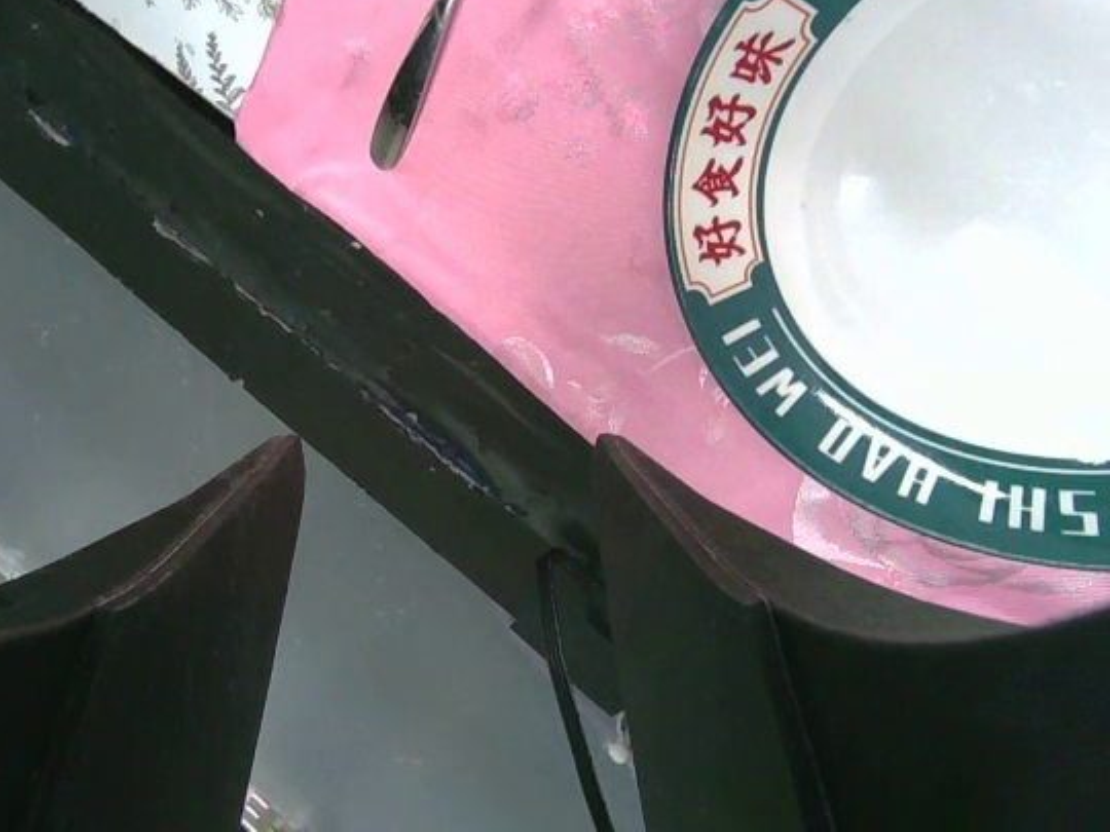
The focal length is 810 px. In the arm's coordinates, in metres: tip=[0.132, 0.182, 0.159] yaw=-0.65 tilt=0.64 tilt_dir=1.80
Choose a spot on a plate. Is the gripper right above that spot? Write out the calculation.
Plate: at (946, 216)
Where the gripper would land: (672, 227)
Offset right in the image ≈ 0.074 m
Offset up in the image ≈ 0.016 m
Image right, in the arm's axes = (cos(yaw), sin(yaw)) = (cos(-0.65), sin(-0.65)) = (0.796, -0.605)
Image up, in the arm's axes = (-sin(yaw), cos(yaw)) = (0.605, 0.796)
Move = offset right × image right + offset up × image up = 0.074 × (0.796, -0.605) + 0.016 × (0.605, 0.796) = (0.069, -0.032) m
Target = tip + move = (0.132, 0.182) + (0.069, -0.032) = (0.201, 0.150) m
Length of the move = √(0.069² + (-0.032)²) = 0.076 m
Lined up (within 0.02 m)? 0.076 ≥ 0.02, so no
